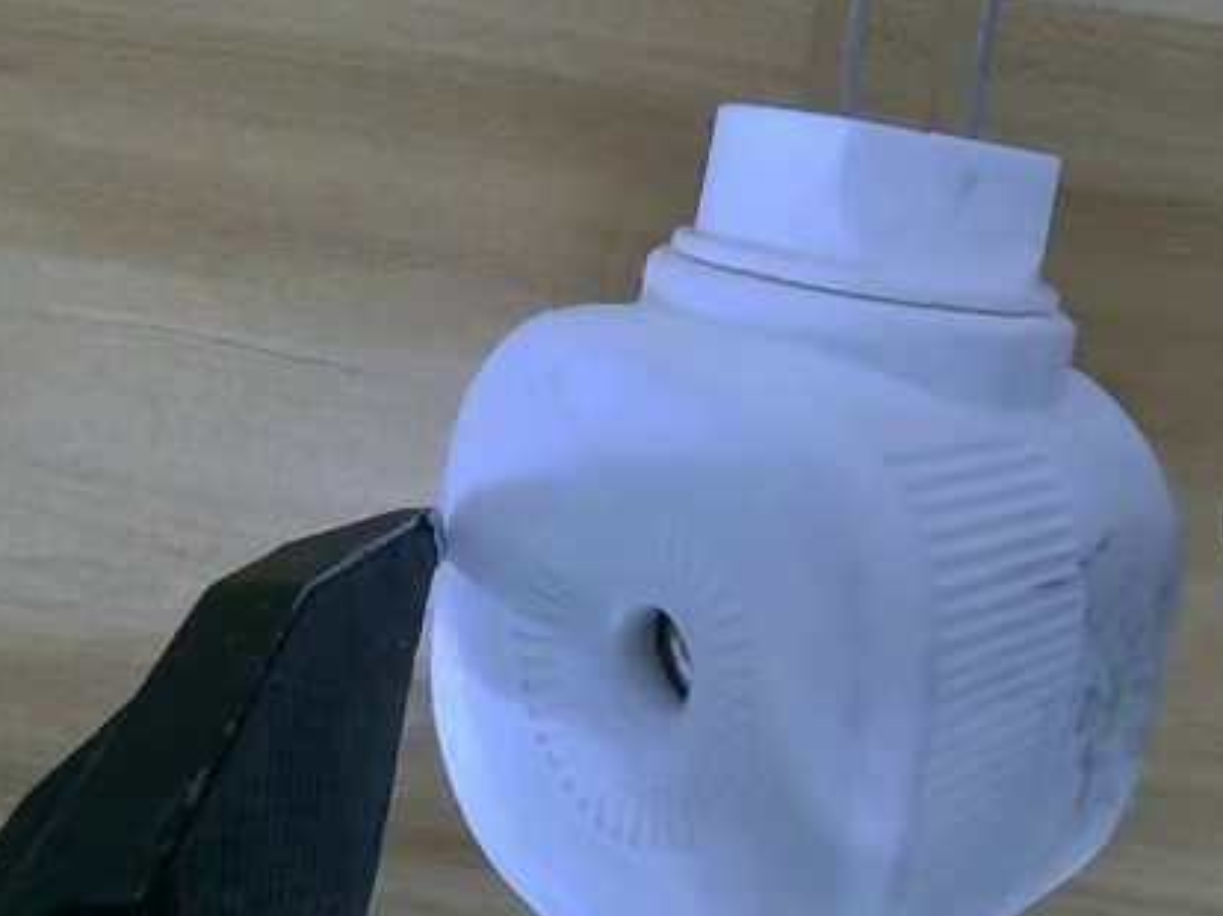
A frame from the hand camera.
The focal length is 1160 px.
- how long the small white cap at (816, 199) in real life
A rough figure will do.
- About 1 inch.
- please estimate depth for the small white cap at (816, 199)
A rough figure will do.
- About 3 inches.
